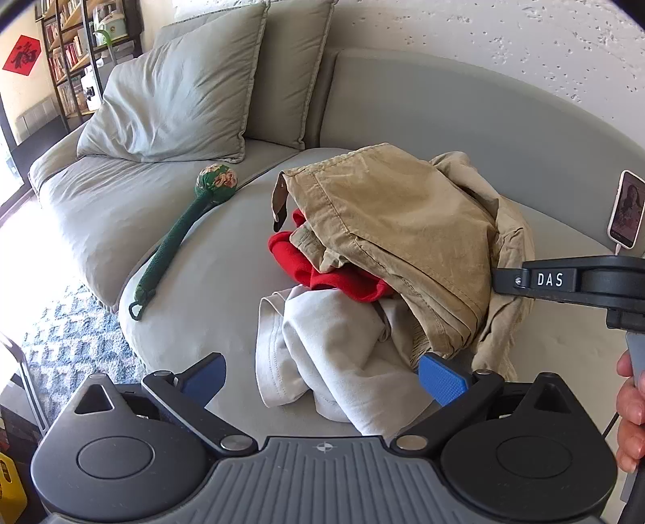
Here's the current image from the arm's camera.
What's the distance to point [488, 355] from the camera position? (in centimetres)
17.3
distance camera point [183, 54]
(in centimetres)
60.8
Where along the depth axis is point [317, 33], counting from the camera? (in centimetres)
56.2
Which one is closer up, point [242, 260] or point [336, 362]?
point [336, 362]
